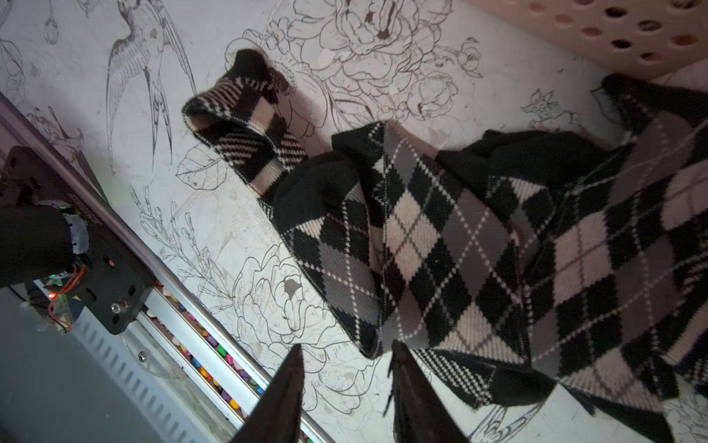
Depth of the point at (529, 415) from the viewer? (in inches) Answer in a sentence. That's 6.8 inches.
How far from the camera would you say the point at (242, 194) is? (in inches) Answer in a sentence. It's about 8.2 inches away.
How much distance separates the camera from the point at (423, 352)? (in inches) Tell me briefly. 6.5 inches.
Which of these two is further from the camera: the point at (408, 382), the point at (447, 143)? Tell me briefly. Farther: the point at (447, 143)
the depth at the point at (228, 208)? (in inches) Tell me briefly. Somewhere near 8.3 inches.
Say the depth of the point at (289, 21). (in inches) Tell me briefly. Around 7.4 inches.
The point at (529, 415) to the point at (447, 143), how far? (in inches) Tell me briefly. About 7.3 inches.
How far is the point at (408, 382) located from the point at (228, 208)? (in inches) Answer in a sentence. My estimate is 7.4 inches.
